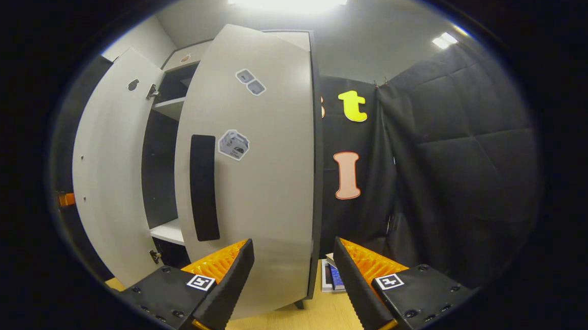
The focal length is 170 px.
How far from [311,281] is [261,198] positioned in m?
0.27

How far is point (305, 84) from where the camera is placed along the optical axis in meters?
0.32

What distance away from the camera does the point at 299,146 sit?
0.31 m

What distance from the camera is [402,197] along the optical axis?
0.82 m

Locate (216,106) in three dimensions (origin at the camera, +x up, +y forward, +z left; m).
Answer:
(0.138, 0.284, 0.158)

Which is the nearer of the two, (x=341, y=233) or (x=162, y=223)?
(x=162, y=223)

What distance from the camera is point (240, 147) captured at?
0.29m

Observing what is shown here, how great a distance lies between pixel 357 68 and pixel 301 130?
130.9 cm

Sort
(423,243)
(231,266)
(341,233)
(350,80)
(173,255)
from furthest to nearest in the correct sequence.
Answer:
(350,80) → (341,233) → (423,243) → (173,255) → (231,266)

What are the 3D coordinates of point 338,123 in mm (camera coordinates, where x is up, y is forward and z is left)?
(307, 1007, -289)

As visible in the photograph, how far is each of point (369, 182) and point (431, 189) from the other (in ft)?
1.37

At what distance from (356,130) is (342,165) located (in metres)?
0.29

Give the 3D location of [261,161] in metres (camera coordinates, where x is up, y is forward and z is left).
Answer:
(0.008, 0.297, 0.061)

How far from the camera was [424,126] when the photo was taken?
25.08 inches

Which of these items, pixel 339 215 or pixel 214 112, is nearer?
pixel 214 112

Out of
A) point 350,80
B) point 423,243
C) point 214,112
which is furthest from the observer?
point 350,80

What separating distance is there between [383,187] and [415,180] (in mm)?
247

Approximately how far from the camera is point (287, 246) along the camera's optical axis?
29.4cm

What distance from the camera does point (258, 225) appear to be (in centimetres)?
28.8

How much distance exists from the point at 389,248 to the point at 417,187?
19.88 inches

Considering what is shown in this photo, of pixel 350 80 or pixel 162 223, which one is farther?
pixel 350 80

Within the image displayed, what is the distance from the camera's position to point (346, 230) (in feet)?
3.00

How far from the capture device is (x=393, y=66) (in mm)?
931
